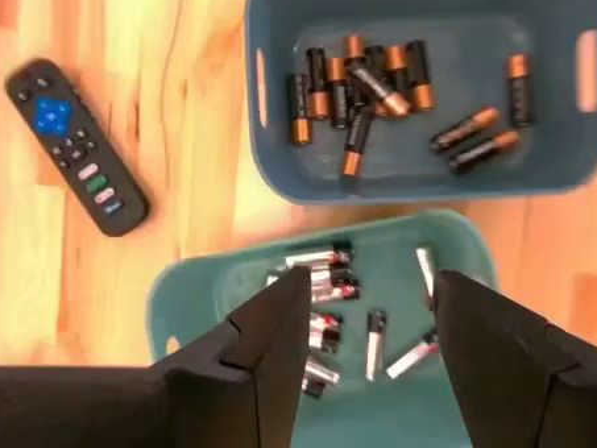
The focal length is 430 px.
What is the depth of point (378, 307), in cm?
31.7
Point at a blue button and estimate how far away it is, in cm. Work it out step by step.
Pixel: (53, 117)
Endpoints: (36, 114), (69, 119)
Span in pixels = sqrt((69 - 36)^2 + (119 - 114)^2) = 33 px
Physical span: about 2.3 cm
Depth = focal length * physical span / span in pixels = 430 * 2.3 / 33 = 30.0 cm
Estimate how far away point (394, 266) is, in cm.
31.6
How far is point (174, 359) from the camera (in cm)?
6.3
